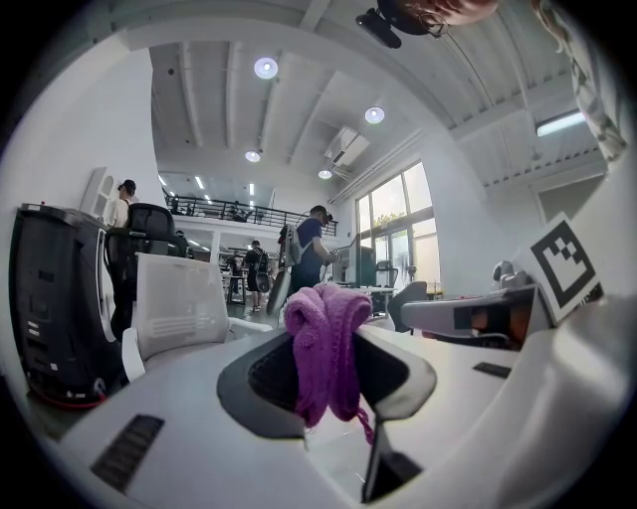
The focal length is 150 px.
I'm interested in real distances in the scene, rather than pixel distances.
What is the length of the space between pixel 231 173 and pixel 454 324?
698.5 cm

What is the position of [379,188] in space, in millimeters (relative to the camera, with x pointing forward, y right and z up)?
(5299, 2255, 2530)

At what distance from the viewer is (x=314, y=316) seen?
0.266ft

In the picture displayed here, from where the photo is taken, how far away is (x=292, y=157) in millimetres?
5415

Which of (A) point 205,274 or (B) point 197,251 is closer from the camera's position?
(A) point 205,274

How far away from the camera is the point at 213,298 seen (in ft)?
2.255

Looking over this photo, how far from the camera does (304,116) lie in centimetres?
391.9

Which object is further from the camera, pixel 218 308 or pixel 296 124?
pixel 296 124

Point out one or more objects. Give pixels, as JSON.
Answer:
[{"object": "cloth", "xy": [321, 313]}]

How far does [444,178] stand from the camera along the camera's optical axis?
2862 mm

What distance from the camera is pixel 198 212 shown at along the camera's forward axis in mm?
4523

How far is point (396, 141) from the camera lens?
365.3cm

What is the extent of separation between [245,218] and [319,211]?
4.885 m

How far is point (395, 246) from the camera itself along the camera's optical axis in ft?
14.893

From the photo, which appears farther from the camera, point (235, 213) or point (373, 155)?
point (235, 213)

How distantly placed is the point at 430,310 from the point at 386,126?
223.23 inches

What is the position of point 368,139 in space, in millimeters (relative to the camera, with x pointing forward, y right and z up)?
(4261, 1622, 3893)

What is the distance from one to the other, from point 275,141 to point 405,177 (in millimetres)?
4843
